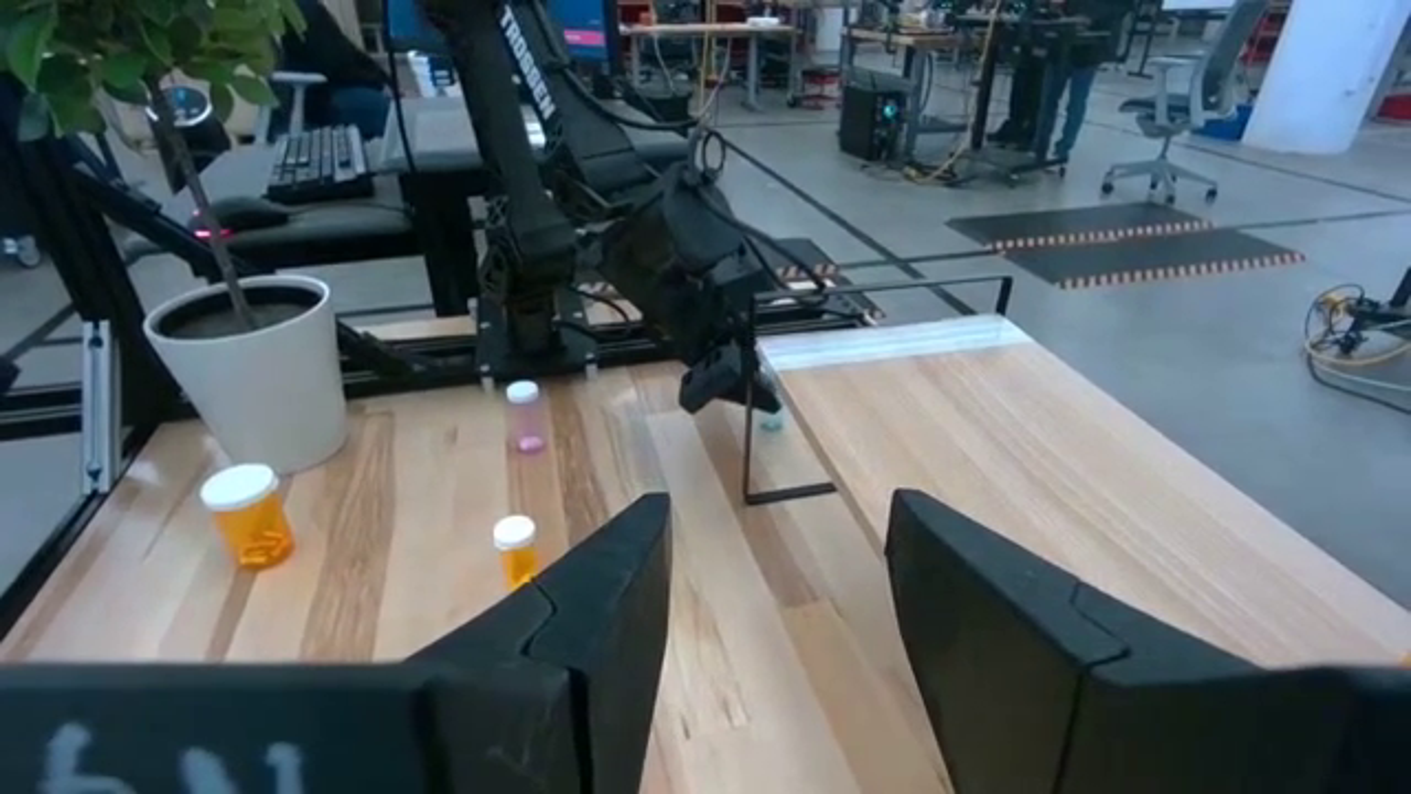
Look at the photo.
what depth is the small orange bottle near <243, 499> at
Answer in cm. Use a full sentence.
The camera is separated from the small orange bottle near <243, 499> by 49cm.

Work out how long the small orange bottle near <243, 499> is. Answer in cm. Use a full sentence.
The actual length of the small orange bottle near <243, 499> is close to 8cm.

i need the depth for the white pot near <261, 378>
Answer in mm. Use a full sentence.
The white pot near <261, 378> sits 556mm from the camera.

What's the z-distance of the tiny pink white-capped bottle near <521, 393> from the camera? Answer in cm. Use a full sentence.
Seen from the camera, the tiny pink white-capped bottle near <521, 393> lies at a depth of 62cm.

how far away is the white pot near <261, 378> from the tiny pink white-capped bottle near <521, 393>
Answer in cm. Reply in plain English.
Straight-line distance, the tiny pink white-capped bottle near <521, 393> to the white pot near <261, 378>: 20cm.

